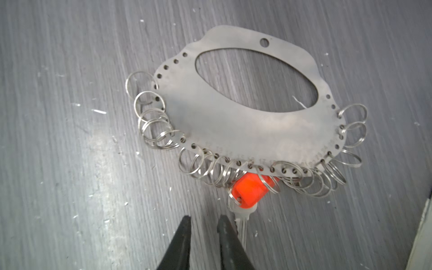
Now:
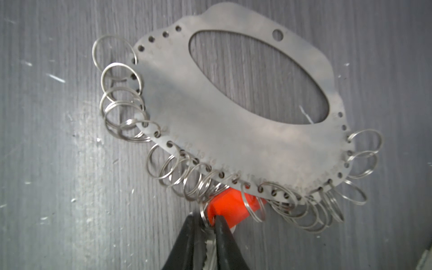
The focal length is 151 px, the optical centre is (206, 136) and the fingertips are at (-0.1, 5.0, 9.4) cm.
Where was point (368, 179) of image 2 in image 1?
[363, 146]
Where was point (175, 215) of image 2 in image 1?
[207, 203]
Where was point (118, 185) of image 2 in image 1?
[158, 185]
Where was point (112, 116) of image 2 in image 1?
[146, 133]
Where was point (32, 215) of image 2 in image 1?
[98, 220]
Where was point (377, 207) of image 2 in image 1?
[375, 168]
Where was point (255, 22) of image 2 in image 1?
[244, 36]
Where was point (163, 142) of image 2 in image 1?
[188, 146]
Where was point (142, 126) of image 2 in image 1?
[170, 135]
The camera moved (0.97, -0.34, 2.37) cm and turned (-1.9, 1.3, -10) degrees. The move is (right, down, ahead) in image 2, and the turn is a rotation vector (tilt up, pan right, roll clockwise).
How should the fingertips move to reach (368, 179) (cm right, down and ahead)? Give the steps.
Match in image 1: (363, 146)
Lens distortion: small
Corrected for the turn = (363, 146) rotated by (1.9, -1.3, 10) degrees = (352, 167)
Parallax in x = 352 - 368 = -16 px
Pixels from centre = 352 - 206 = 146 px
Depth = (focal length * move right - pixels from centre * move ahead) / parallax = (151 * 0.97 - 146 * 2.37) / (-16) = (146.47 - 346.02) / (-16) = -199.55 / (-16) = 12.5 cm
Right of the camera: about 13.5 cm
Down from the camera: about 3.3 cm
From the fingertips = (right, down, depth) - fingertips = (13.5, 3.3, 12.5) - (-0.1, 5.0, 9.4) = (13.6, -1.7, 3.1) cm
Between the fingers? no
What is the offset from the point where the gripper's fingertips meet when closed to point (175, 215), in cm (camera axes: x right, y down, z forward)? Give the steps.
Match in image 1: (207, 203)
Lens distortion: small
Corrected for the turn = (207, 203) rotated by (1.9, -1.3, 10) degrees = (193, 196)
Parallax in y = 196 - 215 = -19 px
Pixels from centre = 196 - 136 = 60 px
Depth = (focal length * move down - pixels from centre * move ahead) / parallax = (151 * (-0.34) - 60 * 2.37) / (-19) = (-51.34 - 142.2) / (-19) = -193.54 / (-19) = 10.2 cm
Right of the camera: about -2.1 cm
Down from the camera: about 5.0 cm
From the fingertips = (right, down, depth) - fingertips = (-2.1, 5.0, 10.2) - (-0.1, 5.0, 9.4) = (-2.0, 0.0, 0.8) cm
Between the fingers? maybe
